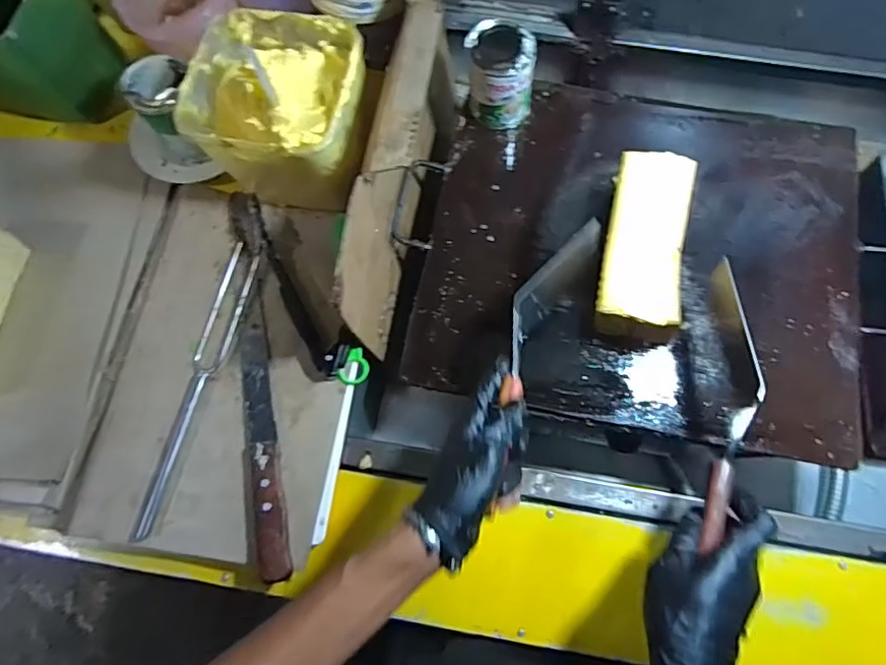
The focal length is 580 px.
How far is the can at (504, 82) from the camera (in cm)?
66.3
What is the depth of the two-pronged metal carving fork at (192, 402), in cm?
59.2
